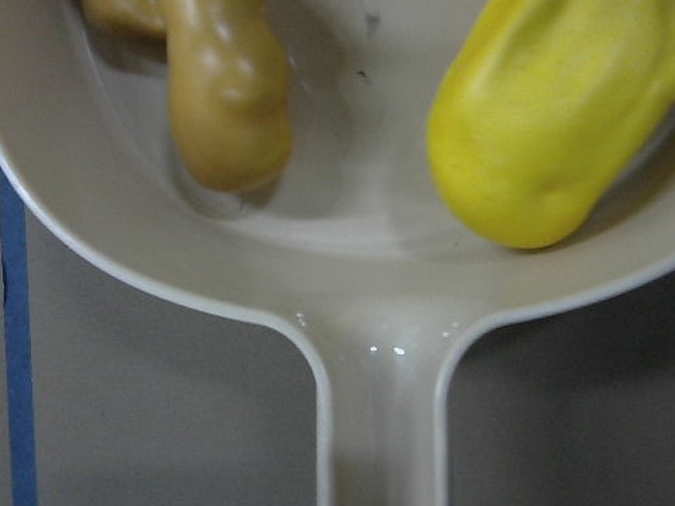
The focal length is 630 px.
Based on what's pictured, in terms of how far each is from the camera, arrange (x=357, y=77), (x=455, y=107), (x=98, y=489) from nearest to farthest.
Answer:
1. (x=455, y=107)
2. (x=357, y=77)
3. (x=98, y=489)

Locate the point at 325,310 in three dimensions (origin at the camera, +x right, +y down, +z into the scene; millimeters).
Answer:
(-3, 15, 167)

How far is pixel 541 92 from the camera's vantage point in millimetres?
154

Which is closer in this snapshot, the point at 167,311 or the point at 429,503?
the point at 429,503

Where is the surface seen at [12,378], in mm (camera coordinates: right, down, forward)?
(-117, 45, 226)

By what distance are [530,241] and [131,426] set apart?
0.487 feet

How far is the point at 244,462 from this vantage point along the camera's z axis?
21.5 centimetres

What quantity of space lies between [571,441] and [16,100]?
0.195m

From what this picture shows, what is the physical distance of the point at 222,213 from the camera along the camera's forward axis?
0.204 meters

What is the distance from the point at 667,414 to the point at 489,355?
0.058 meters

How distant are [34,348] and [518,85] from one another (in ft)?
0.601

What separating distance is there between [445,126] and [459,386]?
87 mm

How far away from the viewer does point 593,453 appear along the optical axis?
20.1cm

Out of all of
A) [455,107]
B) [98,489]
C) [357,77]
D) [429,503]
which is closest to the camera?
[429,503]

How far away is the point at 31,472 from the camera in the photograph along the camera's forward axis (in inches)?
8.93

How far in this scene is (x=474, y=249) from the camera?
189mm

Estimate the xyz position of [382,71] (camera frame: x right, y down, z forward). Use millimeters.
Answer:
(14, -58, 199)

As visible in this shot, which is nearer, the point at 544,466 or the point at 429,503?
the point at 429,503

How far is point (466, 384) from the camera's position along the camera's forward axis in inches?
8.06

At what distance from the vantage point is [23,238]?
22.3 cm

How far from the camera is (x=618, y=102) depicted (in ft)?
0.502

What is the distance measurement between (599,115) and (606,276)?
39mm

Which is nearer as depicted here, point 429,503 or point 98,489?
point 429,503
